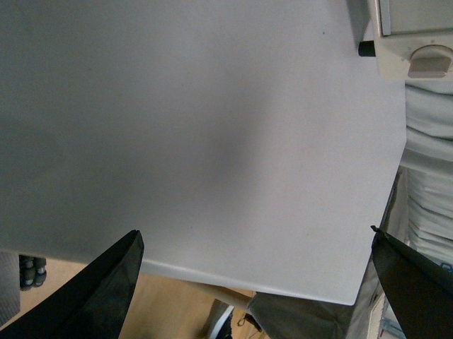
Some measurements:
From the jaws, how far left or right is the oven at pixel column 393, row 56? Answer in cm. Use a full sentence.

For the fingers to line up with the oven at pixel column 393, row 56, the hand should shift 16.8 cm to the right.

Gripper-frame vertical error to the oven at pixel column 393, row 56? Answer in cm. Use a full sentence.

The up/down offset of the oven at pixel column 393, row 56 from the tool axis, in the end effector's frame, is 2.9 cm up.

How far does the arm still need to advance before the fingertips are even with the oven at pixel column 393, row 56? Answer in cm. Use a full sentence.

Counting only the direction the gripper points, the oven at pixel column 393, row 56 is ahead of the jaw tips by 24.0 cm.

